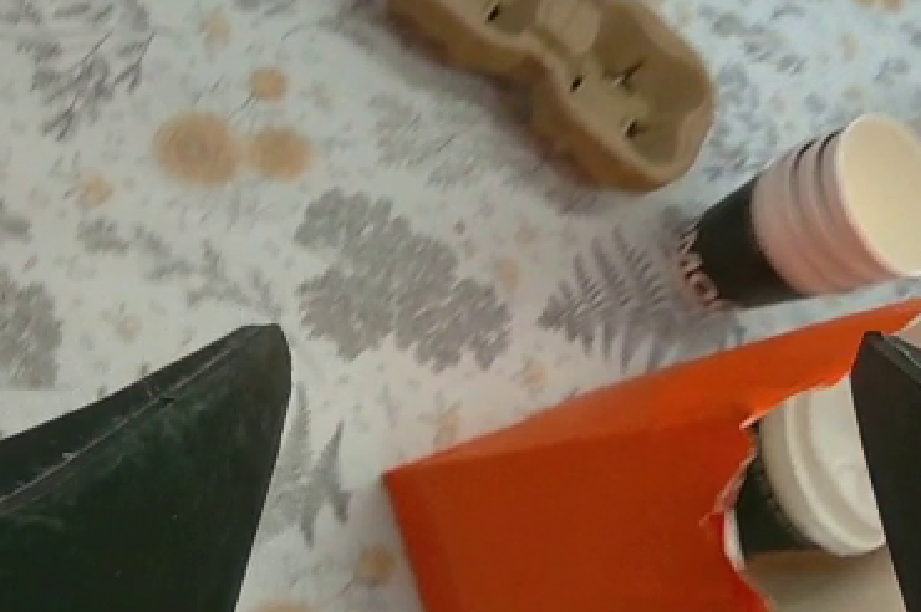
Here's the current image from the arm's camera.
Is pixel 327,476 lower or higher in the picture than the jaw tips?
lower
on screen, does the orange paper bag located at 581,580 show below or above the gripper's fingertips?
below
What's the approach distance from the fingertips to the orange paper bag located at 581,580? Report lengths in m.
0.050
